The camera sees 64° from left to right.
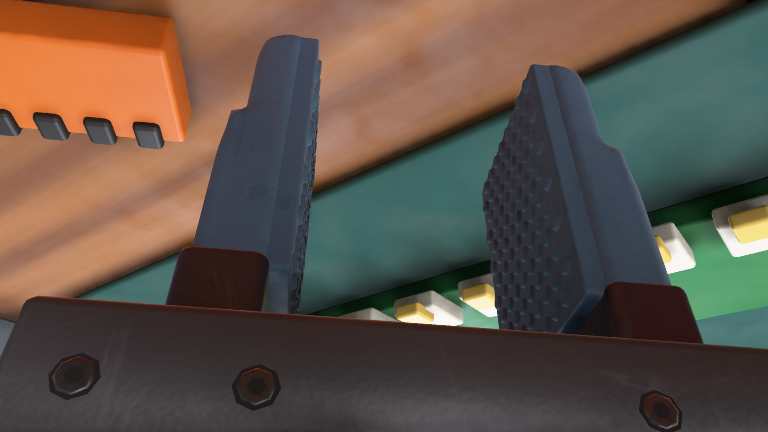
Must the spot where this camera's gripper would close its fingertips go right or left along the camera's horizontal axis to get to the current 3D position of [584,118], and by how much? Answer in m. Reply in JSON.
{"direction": "right", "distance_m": 0.029}

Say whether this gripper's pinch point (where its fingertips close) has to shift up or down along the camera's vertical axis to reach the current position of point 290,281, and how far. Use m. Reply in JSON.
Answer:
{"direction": "down", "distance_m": 0.028}

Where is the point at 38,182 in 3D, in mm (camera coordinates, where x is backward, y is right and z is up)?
(-302, -170, 17)

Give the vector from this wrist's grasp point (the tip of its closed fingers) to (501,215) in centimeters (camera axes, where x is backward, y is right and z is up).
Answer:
(0.3, 1.9, -1.9)

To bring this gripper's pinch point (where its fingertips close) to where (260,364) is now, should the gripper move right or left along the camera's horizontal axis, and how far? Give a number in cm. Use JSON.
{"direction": "left", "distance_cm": 1.9}

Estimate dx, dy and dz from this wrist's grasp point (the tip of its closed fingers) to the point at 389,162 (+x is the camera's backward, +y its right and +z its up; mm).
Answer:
(-146, -3, 5)

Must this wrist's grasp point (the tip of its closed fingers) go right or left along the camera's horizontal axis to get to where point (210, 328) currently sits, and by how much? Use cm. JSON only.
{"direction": "left", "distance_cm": 2.4}

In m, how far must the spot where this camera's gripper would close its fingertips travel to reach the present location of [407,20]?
0.096

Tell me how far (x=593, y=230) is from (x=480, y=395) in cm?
3.8

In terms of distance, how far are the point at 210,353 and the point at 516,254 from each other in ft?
0.222

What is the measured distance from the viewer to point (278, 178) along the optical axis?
0.089 meters

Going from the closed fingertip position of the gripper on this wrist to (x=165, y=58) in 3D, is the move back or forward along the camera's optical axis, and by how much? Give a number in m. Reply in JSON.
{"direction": "forward", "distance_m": 0.076}

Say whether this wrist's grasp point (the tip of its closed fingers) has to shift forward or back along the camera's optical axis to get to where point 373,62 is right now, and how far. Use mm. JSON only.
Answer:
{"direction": "forward", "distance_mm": 100}

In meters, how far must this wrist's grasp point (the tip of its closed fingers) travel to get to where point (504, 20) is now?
0.102

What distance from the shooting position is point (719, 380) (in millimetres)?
70

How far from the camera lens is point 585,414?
0.213ft

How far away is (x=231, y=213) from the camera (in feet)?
0.275

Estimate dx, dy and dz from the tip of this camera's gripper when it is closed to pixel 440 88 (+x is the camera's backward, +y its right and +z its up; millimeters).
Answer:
(-112, 17, 31)

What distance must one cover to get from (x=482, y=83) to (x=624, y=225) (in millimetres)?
156

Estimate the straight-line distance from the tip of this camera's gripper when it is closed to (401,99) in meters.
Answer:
0.121
